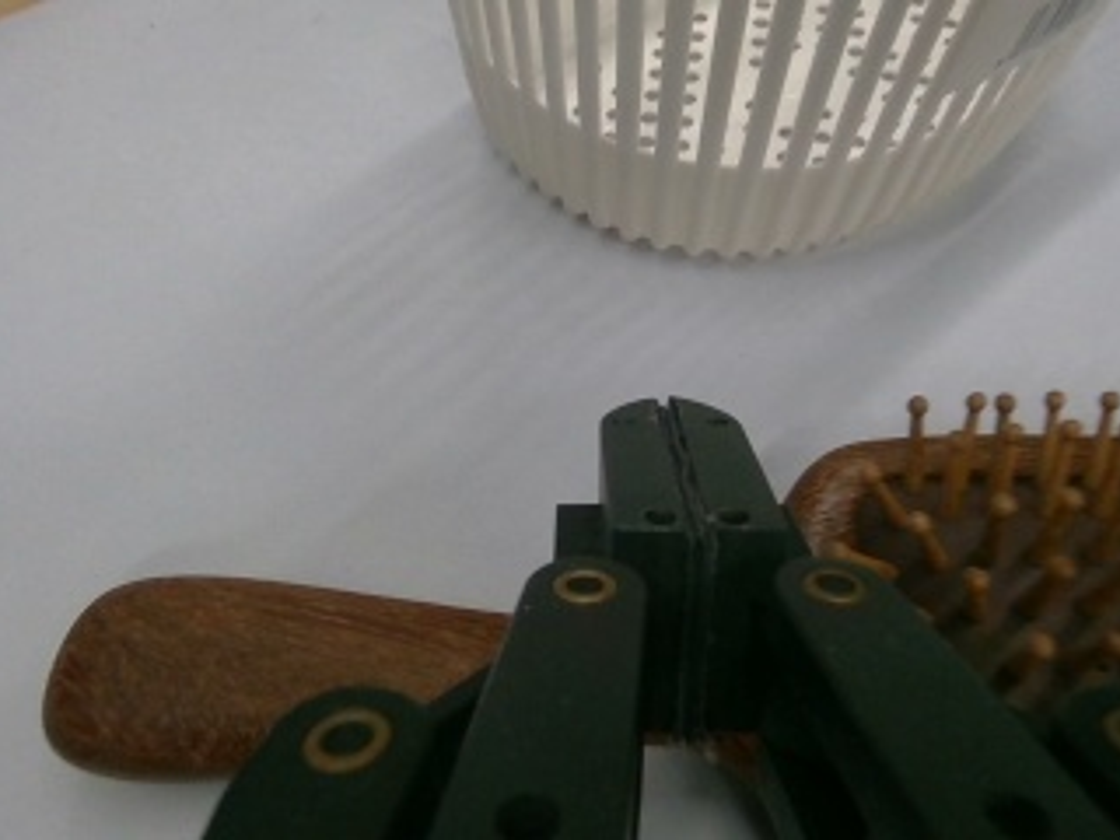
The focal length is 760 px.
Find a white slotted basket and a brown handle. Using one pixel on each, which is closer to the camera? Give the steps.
White slotted basket: at (736, 127), depth ~ 14.3 cm
Brown handle: at (194, 656), depth ~ 11.6 cm
Comparison: 11.6 < 14.3
Answer: brown handle
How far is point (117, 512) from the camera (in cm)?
14.4
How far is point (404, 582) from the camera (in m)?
0.137
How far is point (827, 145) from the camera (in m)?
0.139
